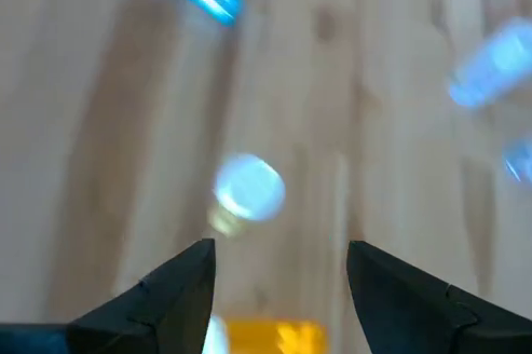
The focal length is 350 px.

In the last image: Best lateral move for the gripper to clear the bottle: left.
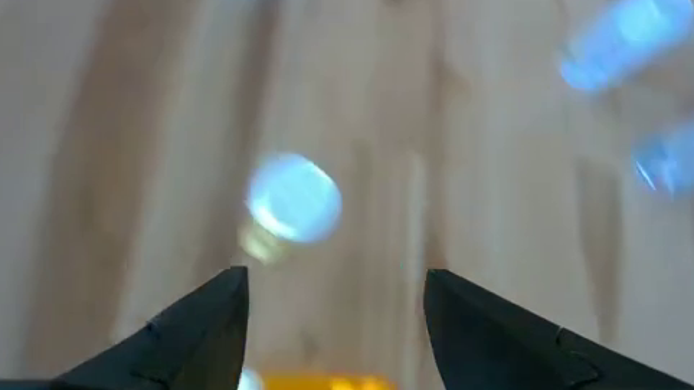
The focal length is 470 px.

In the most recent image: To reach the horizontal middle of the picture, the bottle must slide left.
